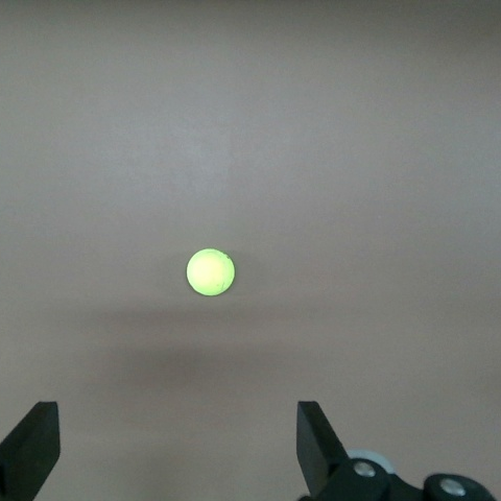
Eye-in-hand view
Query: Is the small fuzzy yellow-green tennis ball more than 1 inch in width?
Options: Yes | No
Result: Yes
